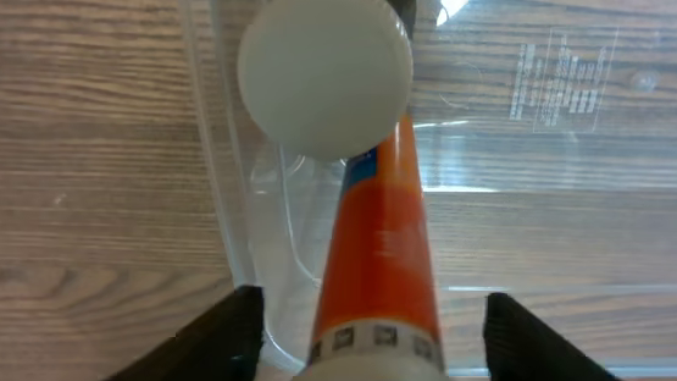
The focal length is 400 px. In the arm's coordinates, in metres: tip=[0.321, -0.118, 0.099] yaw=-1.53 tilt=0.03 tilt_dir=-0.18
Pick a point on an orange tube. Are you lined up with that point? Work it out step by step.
Orange tube: pixel (381, 239)
Where the gripper would land: (369, 144)
Offset right in the image ≈ 0.003 m
Offset up in the image ≈ 0.017 m (as if seen from straight overhead; perspective puts the point's pixel below the landing spot)
Image right, in the arm's axes = (cos(yaw), sin(yaw)) = (cos(-1.53), sin(-1.53)) = (0.041, -0.999)
Image up, in the arm's axes = (-sin(yaw), cos(yaw)) = (0.999, 0.041)
Move = offset right × image right + offset up × image up = 0.003 × (0.041, -0.999) + 0.017 × (0.999, 0.041) = (0.017, -0.002) m
Goal = tip + move = (0.321, -0.118) + (0.017, -0.002) = (0.338, -0.120) m
Distance to move = √(0.017² + (-0.002)²) = 0.017 m
Lined up (within 0.02 m)? 0.017 < 0.02, so yes
